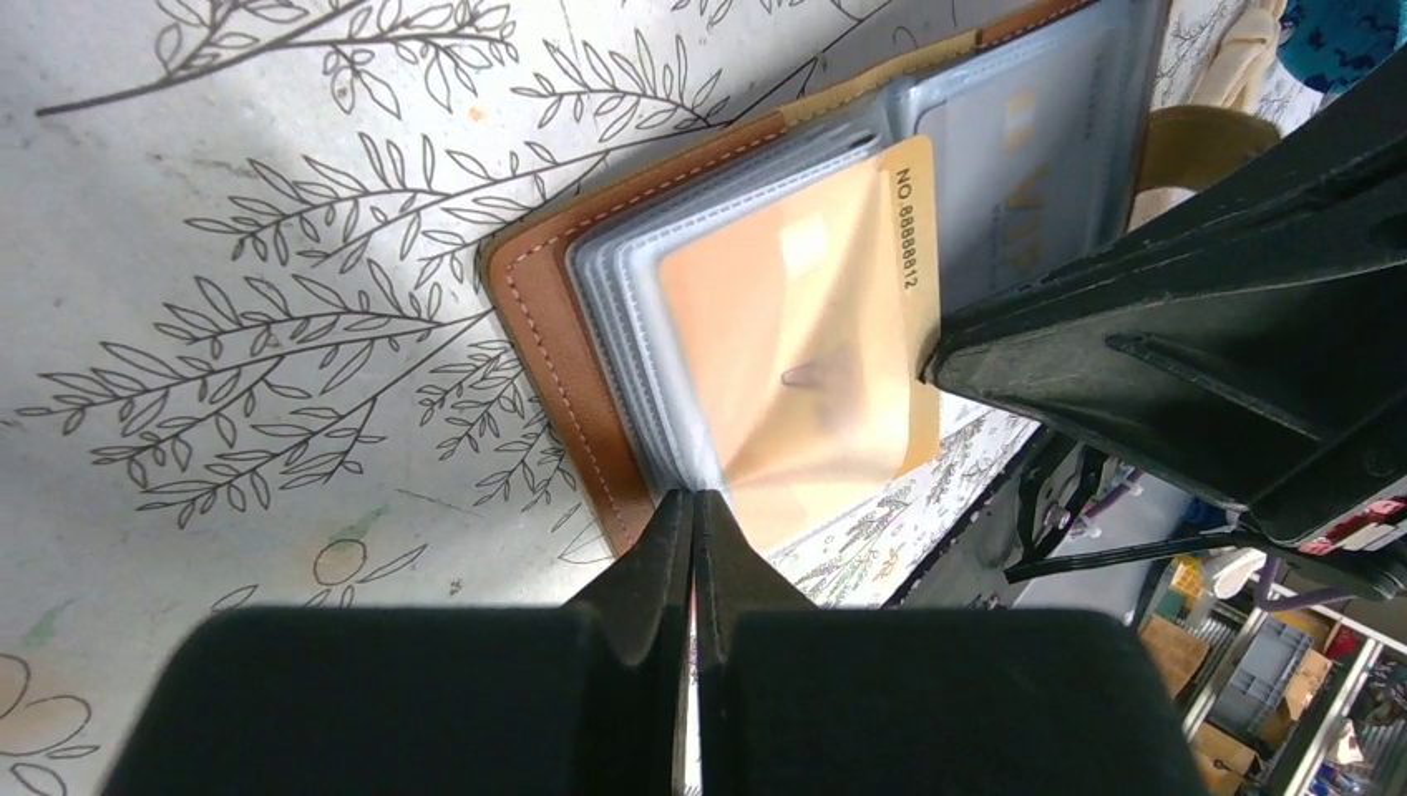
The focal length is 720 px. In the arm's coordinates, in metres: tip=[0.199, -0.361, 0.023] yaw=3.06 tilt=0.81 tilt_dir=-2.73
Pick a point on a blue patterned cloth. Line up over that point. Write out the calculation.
Blue patterned cloth: pixel (1346, 33)
Spot straight below the gripper: (662, 472)
Offset right in the image ≈ 0.356 m
Offset up in the image ≈ 0.078 m
Image right, in the arm's axes = (cos(yaw), sin(yaw)) = (cos(3.06), sin(3.06)) = (-0.997, 0.082)
Image up, in the arm's axes = (-sin(yaw), cos(yaw)) = (-0.082, -0.997)
Move = offset right × image right + offset up × image up = 0.356 × (-0.997, 0.082) + 0.078 × (-0.082, -0.997) = (-0.361, -0.049) m
Goal = tip + move = (0.199, -0.361) + (-0.361, -0.049) = (-0.162, -0.410) m
Distance to move = √((-0.361)² + (-0.049)²) = 0.364 m
Lined up already (within 0.02 m)? 0.364 ≥ 0.02, so no
